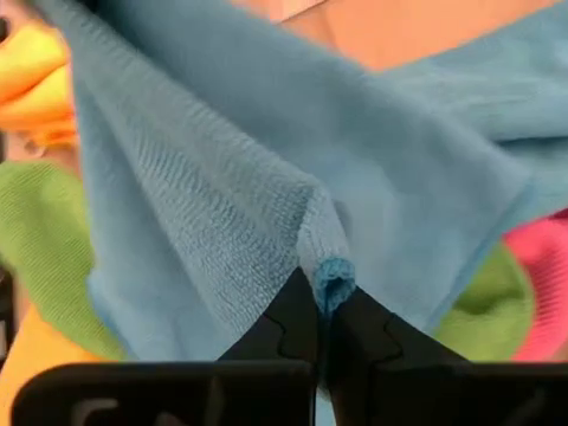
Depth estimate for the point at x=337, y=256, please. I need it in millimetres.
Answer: About 93 millimetres
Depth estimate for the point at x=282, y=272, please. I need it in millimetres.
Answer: About 115 millimetres
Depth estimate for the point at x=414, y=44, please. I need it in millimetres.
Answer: About 216 millimetres
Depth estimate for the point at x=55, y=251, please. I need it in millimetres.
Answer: About 235 millimetres
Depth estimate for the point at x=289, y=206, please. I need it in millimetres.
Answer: About 108 millimetres
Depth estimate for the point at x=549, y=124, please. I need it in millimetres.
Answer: About 150 millimetres
